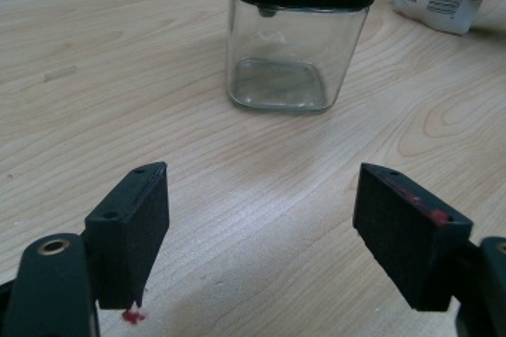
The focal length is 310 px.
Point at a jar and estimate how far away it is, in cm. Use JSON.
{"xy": [294, 33], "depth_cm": 16.4}
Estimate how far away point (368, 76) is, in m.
0.236
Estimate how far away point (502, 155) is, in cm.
18.5
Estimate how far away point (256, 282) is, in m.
0.125
